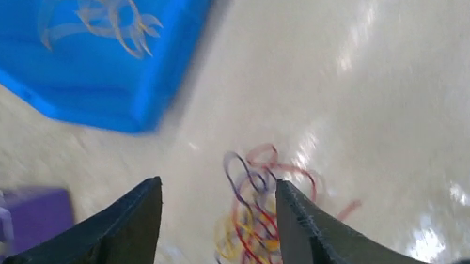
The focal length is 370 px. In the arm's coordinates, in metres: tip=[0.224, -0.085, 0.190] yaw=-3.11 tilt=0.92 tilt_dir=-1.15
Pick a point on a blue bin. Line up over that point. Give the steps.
Blue bin: pixel (76, 0)
Spot straight below the gripper: (319, 153)
Gap right in the picture ≈ -0.260 m
Gap up in the picture ≈ 0.157 m
Picture right, in the arm's axes = (cos(yaw), sin(yaw)) = (cos(-3.11), sin(-3.11)) = (-1.000, -0.032)
Picture up, in the arm's axes = (-sin(yaw), cos(yaw)) = (0.032, -1.000)
Move = gap right × picture right + gap up × picture up = -0.260 × (-1.000, -0.032) + 0.157 × (0.032, -1.000) = (0.265, -0.149) m
New position = tip + move = (0.224, -0.085) + (0.265, -0.149) = (0.489, -0.234) m
Length of the move = √(0.265² + (-0.149)²) = 0.304 m
Lined up before moving (within 0.02 m)? 0.304 ≥ 0.02, so no
